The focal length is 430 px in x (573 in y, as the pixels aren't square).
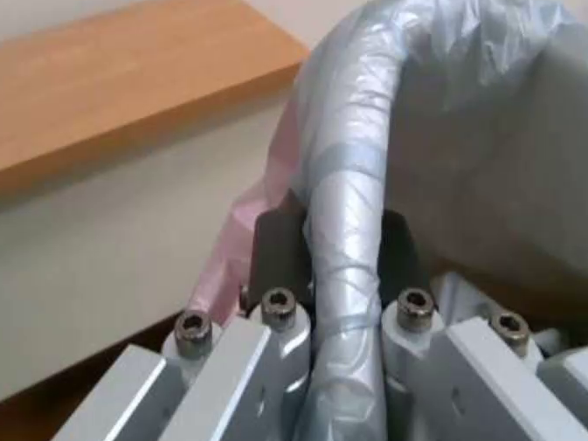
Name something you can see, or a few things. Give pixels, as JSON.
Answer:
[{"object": "garbage bag", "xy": [510, 116]}]

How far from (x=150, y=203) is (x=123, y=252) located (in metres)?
0.041

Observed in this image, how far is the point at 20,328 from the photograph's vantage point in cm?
34.8

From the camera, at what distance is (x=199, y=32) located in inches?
16.83

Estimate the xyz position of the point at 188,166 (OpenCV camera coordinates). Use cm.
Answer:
(-8.8, -3.4, 35.2)

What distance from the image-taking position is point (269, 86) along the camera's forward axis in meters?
0.341

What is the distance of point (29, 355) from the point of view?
0.360 metres

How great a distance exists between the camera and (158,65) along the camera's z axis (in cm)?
37.8

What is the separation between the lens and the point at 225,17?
455 mm

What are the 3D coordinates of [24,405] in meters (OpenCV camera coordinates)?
(-0.359, 0.185, 0.566)

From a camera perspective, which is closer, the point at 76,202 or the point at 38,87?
the point at 76,202

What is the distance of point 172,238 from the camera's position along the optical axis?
0.375 m

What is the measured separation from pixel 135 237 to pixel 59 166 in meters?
0.079

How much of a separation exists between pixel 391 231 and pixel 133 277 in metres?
0.303

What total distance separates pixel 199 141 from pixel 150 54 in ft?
0.352

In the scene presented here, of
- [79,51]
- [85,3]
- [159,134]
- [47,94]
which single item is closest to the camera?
[159,134]

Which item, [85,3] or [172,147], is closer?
[172,147]

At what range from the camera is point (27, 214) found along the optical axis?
1.023 ft
